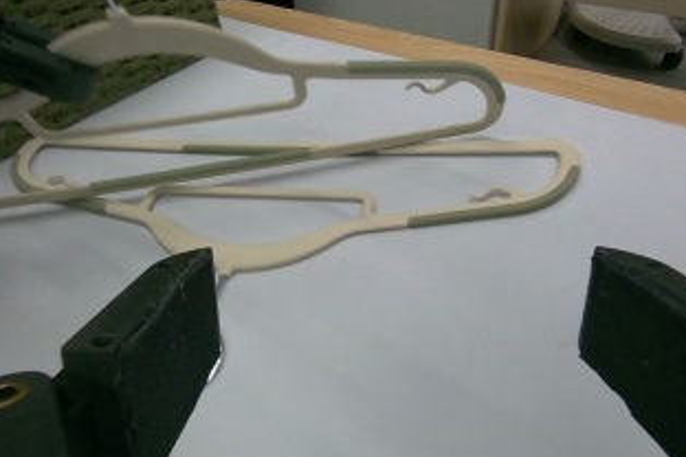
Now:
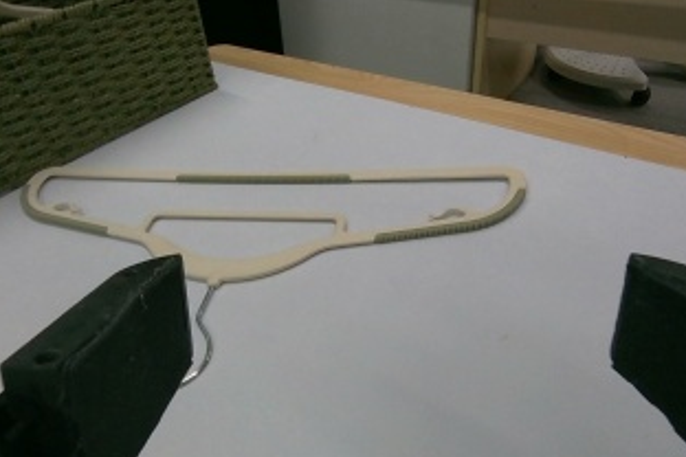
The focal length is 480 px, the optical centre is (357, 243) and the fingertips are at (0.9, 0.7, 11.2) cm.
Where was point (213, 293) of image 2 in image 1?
[225, 283]
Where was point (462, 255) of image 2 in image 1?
[509, 244]
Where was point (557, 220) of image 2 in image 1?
[616, 203]
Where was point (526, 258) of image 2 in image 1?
[583, 248]
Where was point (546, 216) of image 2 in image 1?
[603, 198]
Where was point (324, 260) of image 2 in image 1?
[349, 246]
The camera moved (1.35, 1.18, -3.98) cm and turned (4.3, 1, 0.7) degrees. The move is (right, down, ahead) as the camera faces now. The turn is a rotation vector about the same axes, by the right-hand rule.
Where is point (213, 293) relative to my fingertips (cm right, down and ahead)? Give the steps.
In image 1: (225, 283)
Lens distortion: small
Corrected for the turn = (225, 283) rotated by (-4.3, -1, -0.7) degrees = (215, 322)
Parallax in y = 322 - 293 = 29 px
Pixels from centre = 322 - 243 = 79 px
Depth = (focal length * move down - pixels from centre * move ahead) / parallax = (480 * 1.18 - 79 * (-3.98)) / 29 = (566.4 - (-314.42)) / 29 = 880.82 / 29 = 30.4 cm
Right of the camera = (x - centre x) * depth / focal length = (213 - 357) * 30.4 / 480 = -9.1 cm
Down from the camera = (y - centre y) * depth / focal length = (293 - 243) * 30.4 / 480 = 3.2 cm
From the fingertips = (right, down, depth) - fingertips = (-9.1, 3.2, 30.4) - (0.9, 0.7, 11.2) = (-10.0, 2.5, 19.2) cm
Between the fingers? no
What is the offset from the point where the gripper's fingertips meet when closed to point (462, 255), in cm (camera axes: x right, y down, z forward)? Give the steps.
In image 1: (509, 244)
Lens distortion: small
Corrected for the turn = (509, 244) rotated by (-4.3, -1, -0.7) degrees = (500, 278)
Parallax in x = 500 - 462 = 38 px
Pixels from centre = 500 - 357 = 143 px
Depth = (focal length * move right - pixels from centre * move ahead) / parallax = (480 * 1.35 - 143 * (-3.98)) / 38 = (648 - (-569.14)) / 38 = 1217.14 / 38 = 32.0 cm
Right of the camera = (x - centre x) * depth / focal length = (462 - 357) * 32.0 / 480 = 7.0 cm
Down from the camera = (y - centre y) * depth / focal length = (255 - 243) * 32.0 / 480 = 0.8 cm
From the fingertips = (right, down, depth) - fingertips = (7.0, 0.8, 32.0) - (0.9, 0.7, 11.2) = (6.1, 0.1, 20.8) cm
Between the fingers? no
